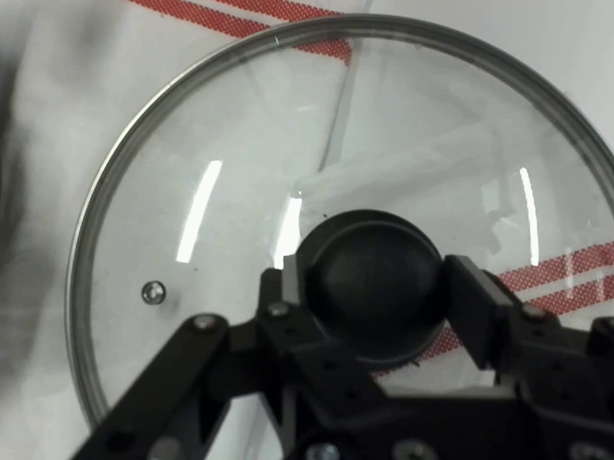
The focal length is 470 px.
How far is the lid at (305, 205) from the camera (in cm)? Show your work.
Actual span ≈ 24.3 cm
Endpoints: (74, 242), (613, 156)
Span in pixels = √((613 − 74)² + (242 − 156)²) = 546 px
Distance from the camera = focal length × actual span ÷ span in pixels = 470 × 24.3 ÷ 546 = 20.9 cm
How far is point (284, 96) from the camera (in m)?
0.223
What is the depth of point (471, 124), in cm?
22.4
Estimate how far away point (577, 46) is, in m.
0.233
